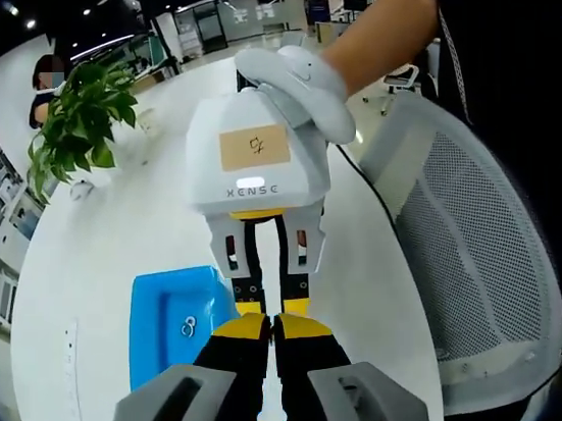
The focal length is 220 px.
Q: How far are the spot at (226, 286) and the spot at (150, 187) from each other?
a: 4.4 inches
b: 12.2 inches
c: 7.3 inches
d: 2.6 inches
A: b
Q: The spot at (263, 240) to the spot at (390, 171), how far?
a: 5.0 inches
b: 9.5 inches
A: b
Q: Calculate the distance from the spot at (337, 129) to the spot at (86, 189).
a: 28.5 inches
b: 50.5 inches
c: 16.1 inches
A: a
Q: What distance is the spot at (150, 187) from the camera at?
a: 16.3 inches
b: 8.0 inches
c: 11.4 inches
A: a
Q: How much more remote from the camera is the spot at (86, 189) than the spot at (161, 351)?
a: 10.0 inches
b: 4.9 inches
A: a
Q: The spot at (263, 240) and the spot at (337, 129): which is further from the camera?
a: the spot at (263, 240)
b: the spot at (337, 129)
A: a
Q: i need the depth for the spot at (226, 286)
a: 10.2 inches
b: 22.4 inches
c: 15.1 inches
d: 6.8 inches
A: a
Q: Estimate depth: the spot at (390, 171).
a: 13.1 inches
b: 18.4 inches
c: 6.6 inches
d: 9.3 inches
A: a
